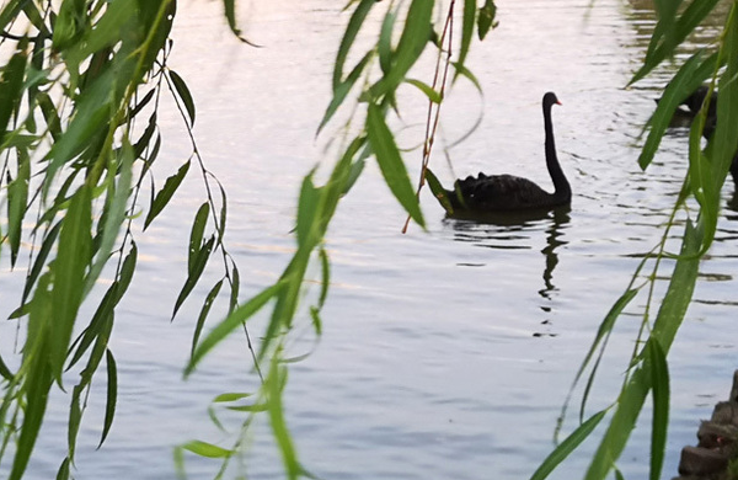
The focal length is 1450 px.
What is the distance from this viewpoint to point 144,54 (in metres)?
1.15

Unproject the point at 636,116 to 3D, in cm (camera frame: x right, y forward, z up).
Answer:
(265, 1428, 122)

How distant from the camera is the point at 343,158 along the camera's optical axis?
1008 millimetres

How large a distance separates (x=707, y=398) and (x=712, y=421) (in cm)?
73

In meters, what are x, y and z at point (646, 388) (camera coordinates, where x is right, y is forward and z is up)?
(0.23, 1.21, -0.12)

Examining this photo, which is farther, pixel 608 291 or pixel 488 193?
pixel 488 193

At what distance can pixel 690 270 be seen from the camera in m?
1.19

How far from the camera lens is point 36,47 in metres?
2.13

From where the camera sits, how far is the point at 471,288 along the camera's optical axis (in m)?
9.09

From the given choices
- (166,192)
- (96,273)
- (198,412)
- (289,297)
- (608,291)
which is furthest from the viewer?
(608,291)

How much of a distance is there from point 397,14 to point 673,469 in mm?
5134

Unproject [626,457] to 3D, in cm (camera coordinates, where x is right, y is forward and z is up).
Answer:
(111, 622, -94)

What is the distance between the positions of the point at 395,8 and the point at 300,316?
245mm

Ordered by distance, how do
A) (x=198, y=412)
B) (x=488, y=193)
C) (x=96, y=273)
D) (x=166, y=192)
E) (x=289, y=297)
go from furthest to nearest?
(x=488, y=193) > (x=198, y=412) > (x=166, y=192) > (x=96, y=273) > (x=289, y=297)

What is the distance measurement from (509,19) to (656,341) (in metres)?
19.3

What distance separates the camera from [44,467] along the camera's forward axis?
632cm

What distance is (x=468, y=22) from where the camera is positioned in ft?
4.00

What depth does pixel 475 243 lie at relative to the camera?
10426mm

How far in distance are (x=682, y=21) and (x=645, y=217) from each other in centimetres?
945

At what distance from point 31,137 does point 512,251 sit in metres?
8.92

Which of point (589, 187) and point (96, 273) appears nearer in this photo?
point (96, 273)

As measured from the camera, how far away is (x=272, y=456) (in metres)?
6.52

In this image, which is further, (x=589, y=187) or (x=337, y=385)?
(x=589, y=187)
